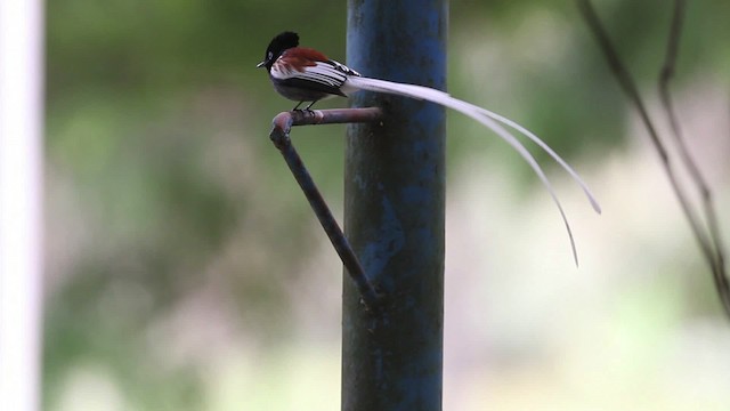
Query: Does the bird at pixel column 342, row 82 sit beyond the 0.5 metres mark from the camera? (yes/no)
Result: Yes.
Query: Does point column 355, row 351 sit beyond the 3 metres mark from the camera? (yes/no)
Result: No.
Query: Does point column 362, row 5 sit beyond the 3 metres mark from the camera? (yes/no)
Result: No.
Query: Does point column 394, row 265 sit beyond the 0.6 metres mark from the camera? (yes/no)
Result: Yes.
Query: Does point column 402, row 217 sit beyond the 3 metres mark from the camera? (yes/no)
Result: No.
